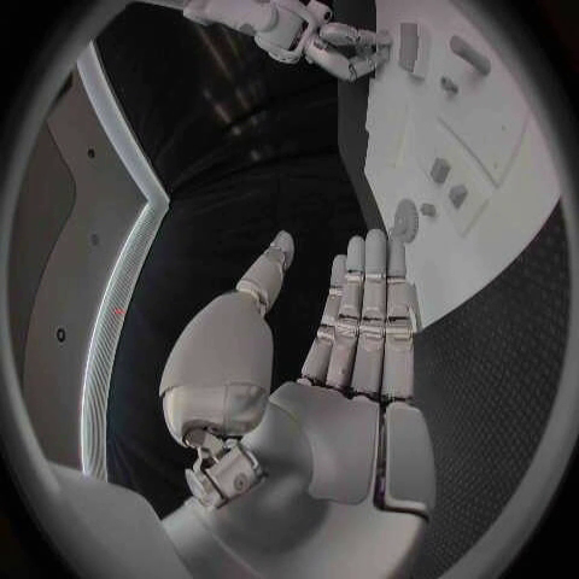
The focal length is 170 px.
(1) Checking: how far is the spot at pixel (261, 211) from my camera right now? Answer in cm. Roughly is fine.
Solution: ~121 cm.
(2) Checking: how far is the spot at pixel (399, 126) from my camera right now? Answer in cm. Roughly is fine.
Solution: ~20 cm.
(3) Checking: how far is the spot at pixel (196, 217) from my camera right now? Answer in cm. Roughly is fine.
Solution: ~143 cm.
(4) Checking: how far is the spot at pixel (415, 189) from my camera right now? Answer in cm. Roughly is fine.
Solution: ~21 cm.
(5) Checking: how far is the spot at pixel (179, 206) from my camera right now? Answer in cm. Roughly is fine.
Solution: ~165 cm.
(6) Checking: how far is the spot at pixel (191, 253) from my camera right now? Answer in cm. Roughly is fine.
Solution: ~123 cm.
